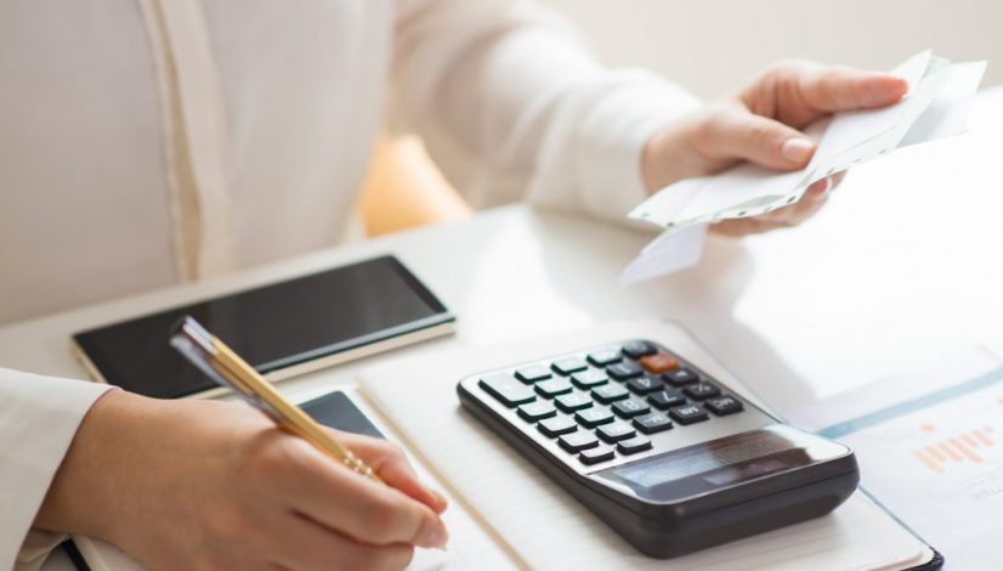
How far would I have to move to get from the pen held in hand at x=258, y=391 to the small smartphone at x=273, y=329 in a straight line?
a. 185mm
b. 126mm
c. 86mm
a

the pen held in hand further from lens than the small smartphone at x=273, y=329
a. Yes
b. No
b

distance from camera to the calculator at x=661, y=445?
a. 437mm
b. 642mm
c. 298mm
b

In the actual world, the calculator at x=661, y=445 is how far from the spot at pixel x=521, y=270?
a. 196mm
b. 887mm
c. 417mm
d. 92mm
a

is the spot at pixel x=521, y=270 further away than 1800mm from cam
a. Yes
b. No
b

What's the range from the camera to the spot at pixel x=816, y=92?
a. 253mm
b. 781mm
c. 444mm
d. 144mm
b

